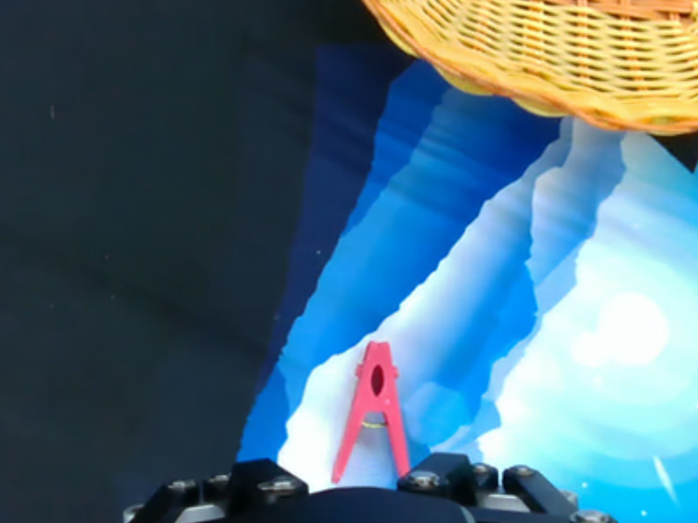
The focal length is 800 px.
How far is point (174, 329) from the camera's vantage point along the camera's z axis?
32.0 cm

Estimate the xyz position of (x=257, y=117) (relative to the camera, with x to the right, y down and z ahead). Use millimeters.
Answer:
(-39, -61, 340)

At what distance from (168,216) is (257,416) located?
0.089m

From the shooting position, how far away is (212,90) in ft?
1.120

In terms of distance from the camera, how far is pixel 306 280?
0.328m

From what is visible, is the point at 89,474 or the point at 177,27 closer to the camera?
the point at 89,474

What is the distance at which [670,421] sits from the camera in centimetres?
32.7

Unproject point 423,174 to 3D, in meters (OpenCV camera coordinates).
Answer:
(0.032, -0.037, 0.341)

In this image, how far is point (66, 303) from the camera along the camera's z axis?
0.319 m

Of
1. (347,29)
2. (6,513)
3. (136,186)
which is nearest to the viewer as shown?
(6,513)

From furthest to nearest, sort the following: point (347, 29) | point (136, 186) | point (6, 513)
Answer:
point (347, 29) > point (136, 186) > point (6, 513)

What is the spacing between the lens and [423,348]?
0.326 m

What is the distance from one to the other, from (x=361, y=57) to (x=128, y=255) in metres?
0.131

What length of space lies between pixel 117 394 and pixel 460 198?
0.161 meters

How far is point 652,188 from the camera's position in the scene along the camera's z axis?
0.347 m

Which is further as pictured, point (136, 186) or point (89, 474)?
point (136, 186)

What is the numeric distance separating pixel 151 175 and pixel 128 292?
49 millimetres

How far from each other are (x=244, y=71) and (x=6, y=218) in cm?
11.5

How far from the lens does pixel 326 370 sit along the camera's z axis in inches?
12.64

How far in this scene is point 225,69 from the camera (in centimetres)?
34.4

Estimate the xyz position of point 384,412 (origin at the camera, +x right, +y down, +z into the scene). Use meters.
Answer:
(0.014, 0.059, 0.311)

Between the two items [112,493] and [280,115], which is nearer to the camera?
[112,493]

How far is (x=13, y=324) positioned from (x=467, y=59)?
0.210 metres
